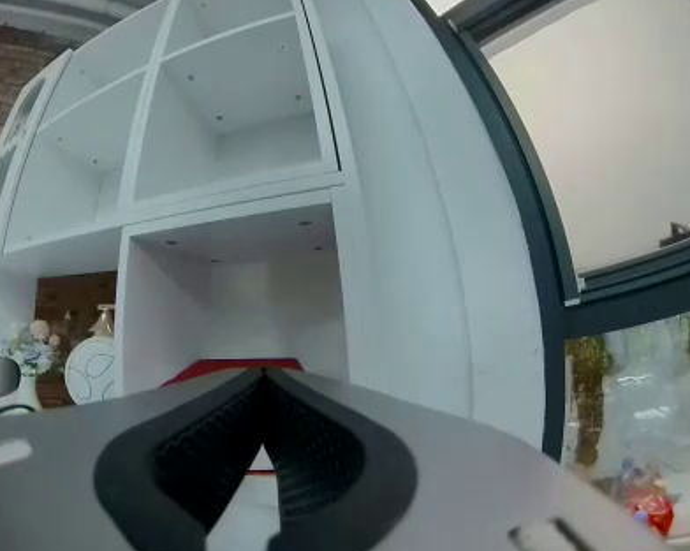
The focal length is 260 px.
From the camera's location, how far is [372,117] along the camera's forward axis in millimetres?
500

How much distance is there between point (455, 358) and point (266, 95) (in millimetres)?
593

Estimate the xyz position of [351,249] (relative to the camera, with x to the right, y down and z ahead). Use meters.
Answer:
(0.006, -0.024, 0.249)

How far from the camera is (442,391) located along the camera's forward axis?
403mm

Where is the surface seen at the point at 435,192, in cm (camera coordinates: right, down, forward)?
(15.5, -13.3, 44.0)

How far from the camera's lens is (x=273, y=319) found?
0.502m

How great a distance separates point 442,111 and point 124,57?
2.856 feet

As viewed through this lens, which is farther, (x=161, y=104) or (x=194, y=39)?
(x=194, y=39)

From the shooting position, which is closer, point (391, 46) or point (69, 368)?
point (69, 368)

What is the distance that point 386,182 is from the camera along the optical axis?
47.5cm

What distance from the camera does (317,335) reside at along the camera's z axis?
49.7 cm

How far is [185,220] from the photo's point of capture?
0.849ft

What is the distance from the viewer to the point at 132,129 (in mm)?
283

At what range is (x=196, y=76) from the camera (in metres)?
0.362

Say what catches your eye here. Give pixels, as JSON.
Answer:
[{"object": "red book", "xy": [219, 365]}]

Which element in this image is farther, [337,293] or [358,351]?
[337,293]

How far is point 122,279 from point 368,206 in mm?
409

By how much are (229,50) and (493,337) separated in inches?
24.51
